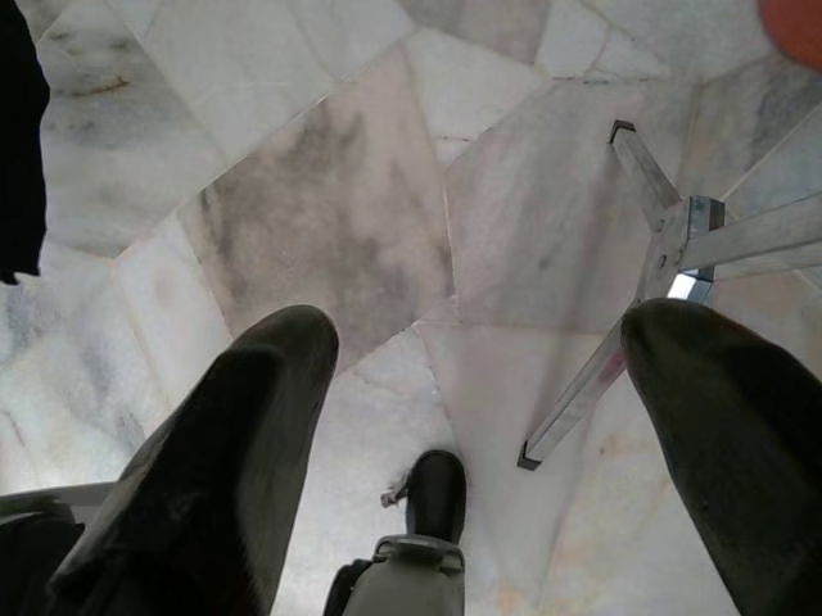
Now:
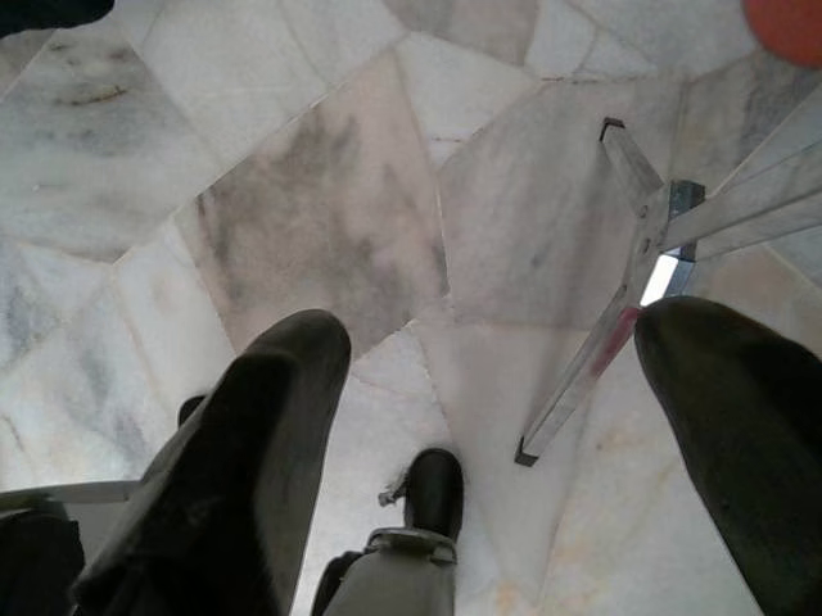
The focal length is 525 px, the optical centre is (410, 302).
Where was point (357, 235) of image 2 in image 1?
[363, 234]
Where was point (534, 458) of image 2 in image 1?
[537, 463]
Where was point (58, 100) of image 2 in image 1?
[59, 91]
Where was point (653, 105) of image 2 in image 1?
[664, 108]
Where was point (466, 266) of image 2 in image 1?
[473, 267]
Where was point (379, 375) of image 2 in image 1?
[383, 375]
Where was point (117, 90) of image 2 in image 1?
[120, 81]
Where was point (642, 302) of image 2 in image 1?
hidden
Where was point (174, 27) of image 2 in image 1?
[177, 18]
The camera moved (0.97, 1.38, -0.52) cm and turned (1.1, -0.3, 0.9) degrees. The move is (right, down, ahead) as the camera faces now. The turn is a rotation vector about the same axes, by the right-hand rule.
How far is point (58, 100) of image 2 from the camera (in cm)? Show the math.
Match in image 1: (59, 91)
Lens distortion: small
Corrected for the turn = (59, 91) rotated by (-1.1, 0.3, -0.9) degrees = (62, 109)
Shift in y = 109 - 100 = 9 px, too small to triangulate
Estimated depth ≈ 74.4 cm
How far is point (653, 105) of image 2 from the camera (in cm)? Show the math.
Match in image 1: (664, 108)
Lens distortion: small
Corrected for the turn = (664, 108) rotated by (-1.1, 0.3, -0.9) degrees = (663, 115)
Shift in x = 663 - 653 = 10 px
Pixels from centre = 663 - 410 = 253 px
Depth = (focal length · move right - pixels from centre · move ahead) / shift = (525 · 0.97 - 253 · (-0.52)) / 10 = (509.25 - (-131.56)) / 10 = 640.81 / 10 = 64.1 cm
